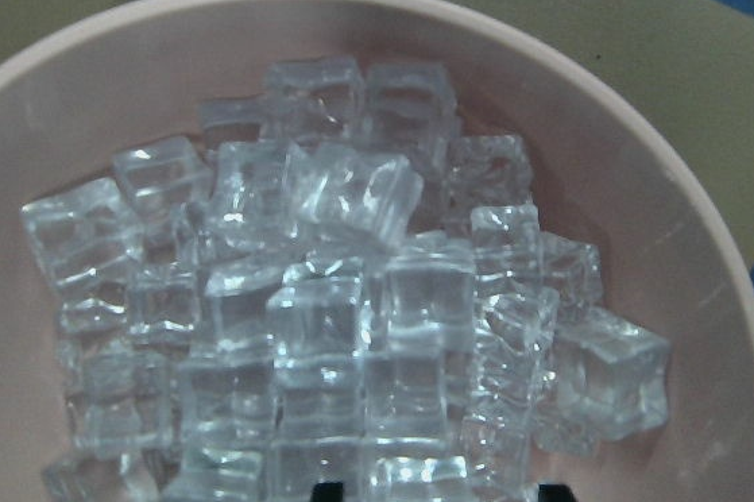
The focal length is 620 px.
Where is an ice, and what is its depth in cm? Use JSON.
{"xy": [81, 478], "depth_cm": 17.8}
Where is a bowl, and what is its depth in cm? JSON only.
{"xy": [120, 78], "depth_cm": 13.8}
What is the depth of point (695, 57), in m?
0.22
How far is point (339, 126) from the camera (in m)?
0.16
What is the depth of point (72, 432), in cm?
17.8
